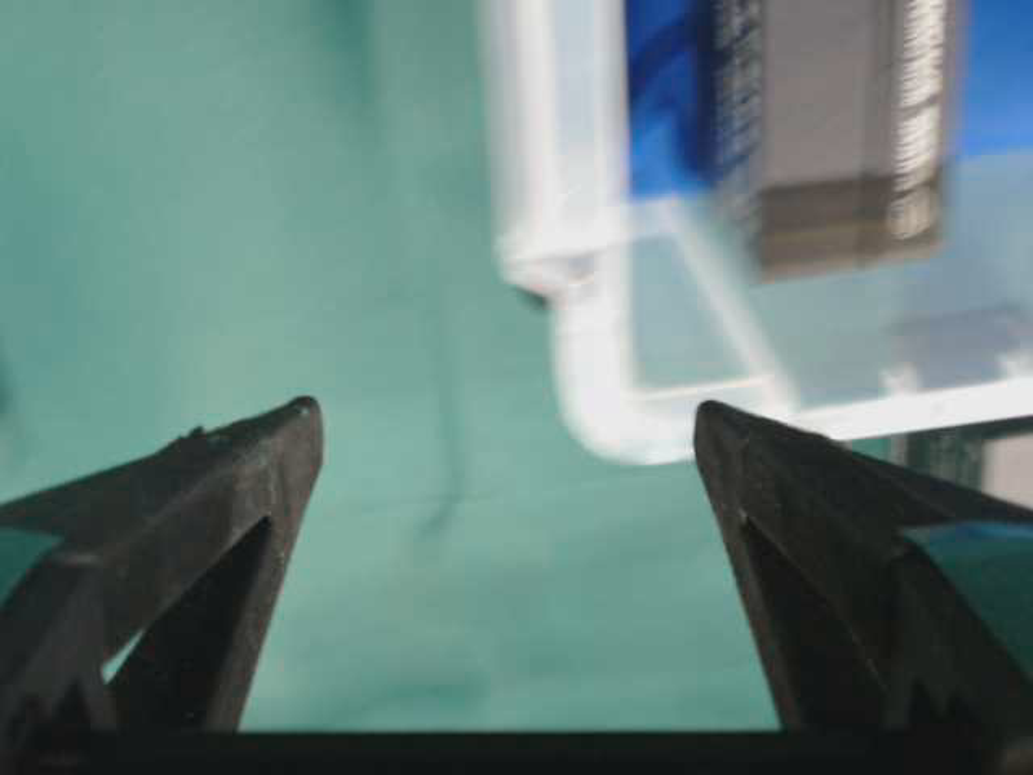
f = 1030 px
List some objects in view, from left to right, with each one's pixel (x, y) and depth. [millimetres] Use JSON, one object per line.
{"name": "clear plastic container", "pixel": [659, 309], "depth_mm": 304}
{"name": "blue plastic object", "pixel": [670, 49], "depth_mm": 335}
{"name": "gray rectangular box", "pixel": [833, 115], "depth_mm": 265}

